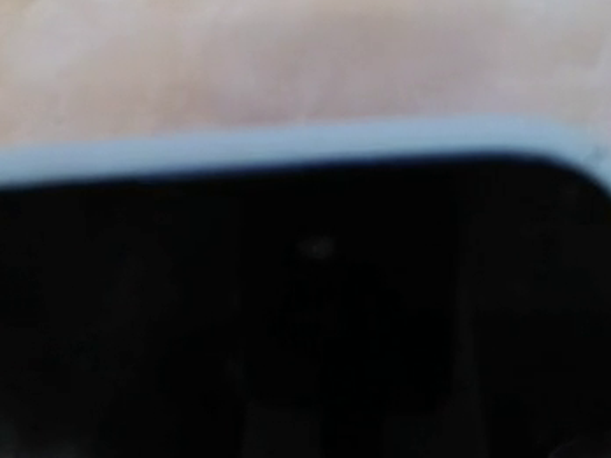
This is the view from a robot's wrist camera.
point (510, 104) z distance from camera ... 148 millimeters
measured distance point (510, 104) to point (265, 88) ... 41 millimeters
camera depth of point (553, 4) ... 155 millimeters
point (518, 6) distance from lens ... 155 millimeters
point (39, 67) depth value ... 155 millimeters
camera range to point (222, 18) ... 156 millimeters
